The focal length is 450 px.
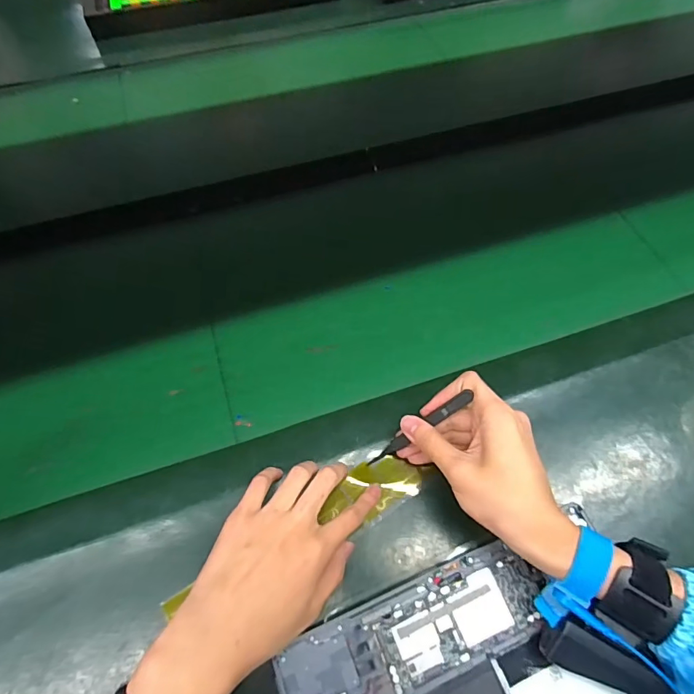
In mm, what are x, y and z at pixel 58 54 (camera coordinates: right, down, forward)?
(-708, -718, 1098)

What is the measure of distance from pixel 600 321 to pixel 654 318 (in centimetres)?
5.7

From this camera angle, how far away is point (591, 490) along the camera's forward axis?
0.39 meters

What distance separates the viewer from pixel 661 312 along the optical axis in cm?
45.9

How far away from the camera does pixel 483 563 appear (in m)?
0.34

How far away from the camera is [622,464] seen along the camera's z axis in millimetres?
398

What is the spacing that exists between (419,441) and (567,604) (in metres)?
0.14

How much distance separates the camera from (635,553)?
284 millimetres

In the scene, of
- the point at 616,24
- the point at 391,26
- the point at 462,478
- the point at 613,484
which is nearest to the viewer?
the point at 462,478

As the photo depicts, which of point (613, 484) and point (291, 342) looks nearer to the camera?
point (613, 484)

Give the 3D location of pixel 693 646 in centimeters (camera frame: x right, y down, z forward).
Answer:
(20.0, 17.3, 25.7)

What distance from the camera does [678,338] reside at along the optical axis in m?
0.45

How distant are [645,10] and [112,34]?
1160mm

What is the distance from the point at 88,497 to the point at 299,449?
18.0 cm

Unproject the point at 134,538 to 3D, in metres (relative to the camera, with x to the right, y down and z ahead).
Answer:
(-0.172, 0.155, 0.367)

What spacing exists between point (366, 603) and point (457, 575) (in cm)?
7.1

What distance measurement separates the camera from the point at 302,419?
425 mm

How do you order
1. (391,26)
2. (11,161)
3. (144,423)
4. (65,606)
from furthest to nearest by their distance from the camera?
(391,26)
(11,161)
(144,423)
(65,606)

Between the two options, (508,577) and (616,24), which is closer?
(508,577)

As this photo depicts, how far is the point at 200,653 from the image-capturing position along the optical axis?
26.3cm

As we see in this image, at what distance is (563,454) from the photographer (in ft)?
1.31

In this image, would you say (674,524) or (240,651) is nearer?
(240,651)

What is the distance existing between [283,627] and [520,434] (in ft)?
0.66
